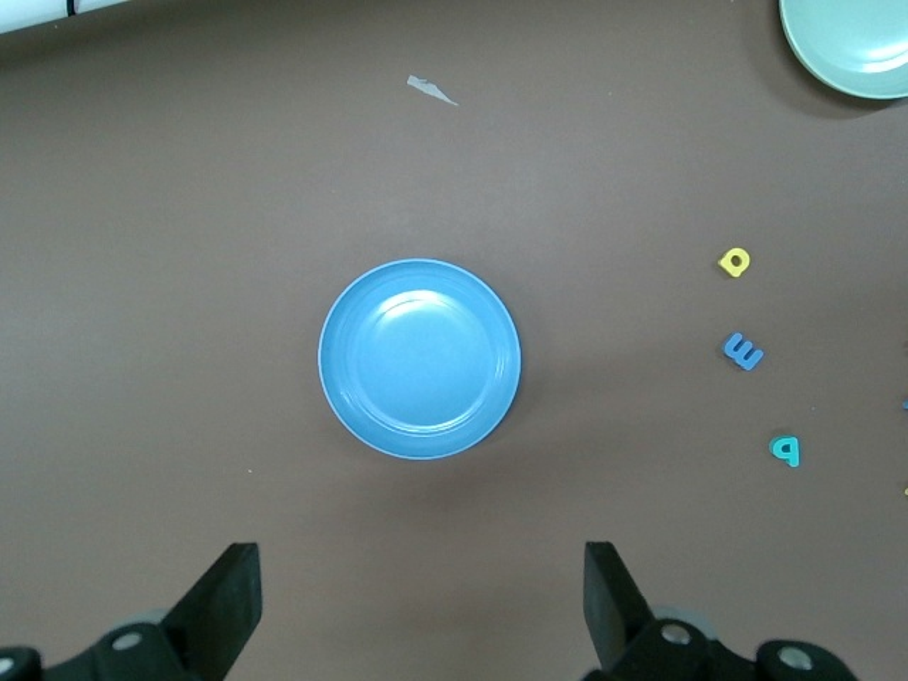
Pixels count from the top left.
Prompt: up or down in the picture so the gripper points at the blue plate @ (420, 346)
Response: Move the hand up.

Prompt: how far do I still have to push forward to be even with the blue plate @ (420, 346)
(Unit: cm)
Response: Around 39.2cm to go.

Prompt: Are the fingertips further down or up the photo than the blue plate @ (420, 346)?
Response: In the photo, the fingertips appear further down.

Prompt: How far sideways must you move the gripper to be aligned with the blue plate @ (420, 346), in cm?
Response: It comes to 2.8cm to the left.

